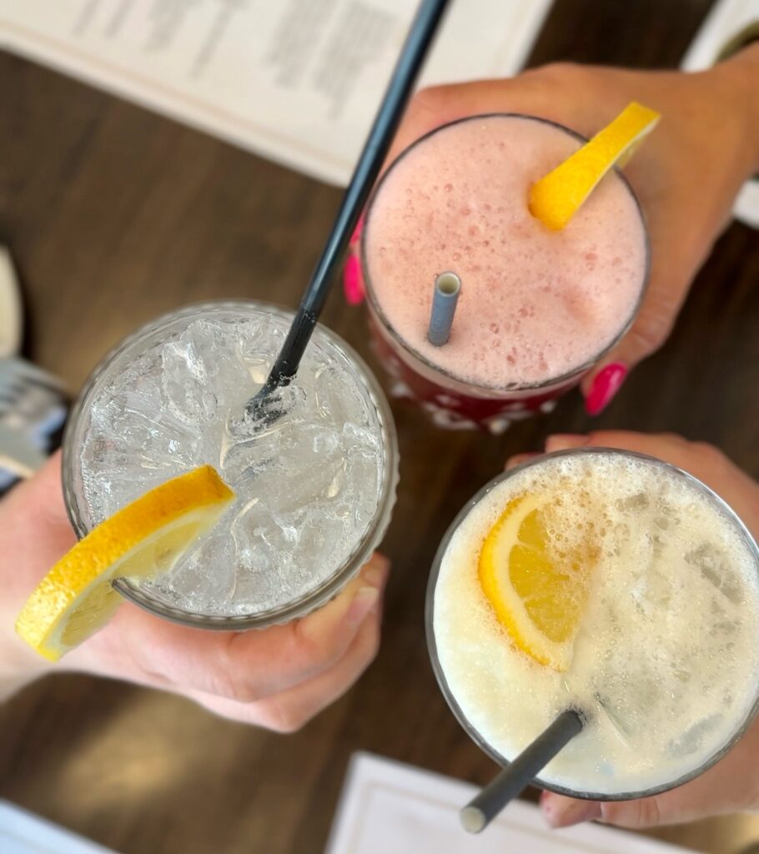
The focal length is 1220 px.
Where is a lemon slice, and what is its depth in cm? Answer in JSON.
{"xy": [117, 558], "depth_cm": 27.5}
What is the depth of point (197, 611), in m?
0.30
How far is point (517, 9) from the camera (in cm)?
43.4
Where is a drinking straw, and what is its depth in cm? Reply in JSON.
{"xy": [520, 772], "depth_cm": 27.1}
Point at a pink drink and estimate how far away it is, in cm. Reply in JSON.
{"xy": [498, 272], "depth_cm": 33.7}
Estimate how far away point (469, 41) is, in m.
0.44
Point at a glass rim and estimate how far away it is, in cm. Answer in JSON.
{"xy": [334, 575], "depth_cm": 30.9}
